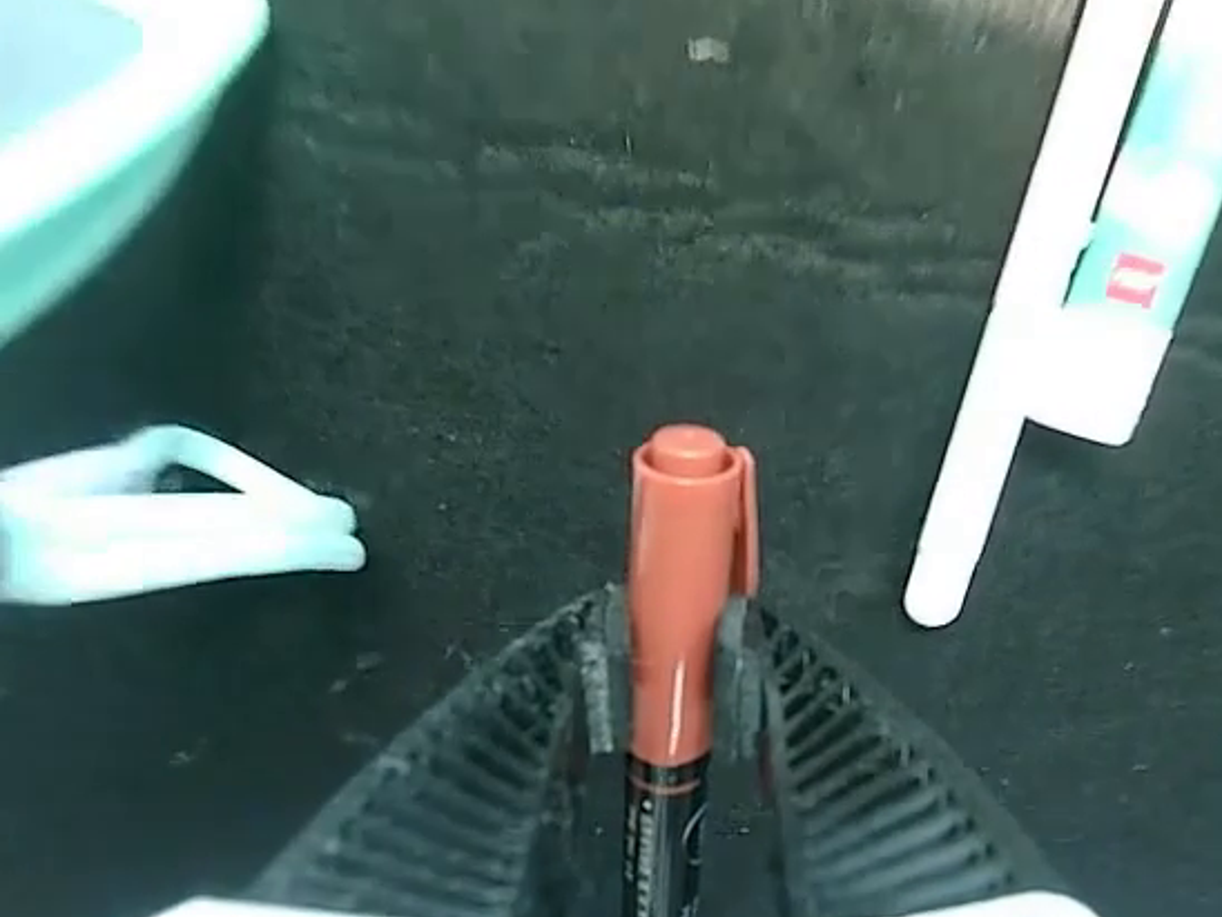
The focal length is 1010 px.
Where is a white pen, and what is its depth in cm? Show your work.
Location: (1035, 351)
Opposite edges: (1001, 270), (1065, 291)
Apparent span = sqrt((1065 - 1001)^2 + (291 - 270)^2) = 67 px
Actual span: about 1.4 cm
Depth = focal length * actual span / apparent span = 1010 * 1.4 / 67 = 21.1 cm
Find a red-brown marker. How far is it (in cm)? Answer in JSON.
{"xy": [674, 594], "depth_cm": 13.3}
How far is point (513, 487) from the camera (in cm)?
21.6
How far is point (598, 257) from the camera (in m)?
0.208
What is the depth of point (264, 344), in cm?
21.0
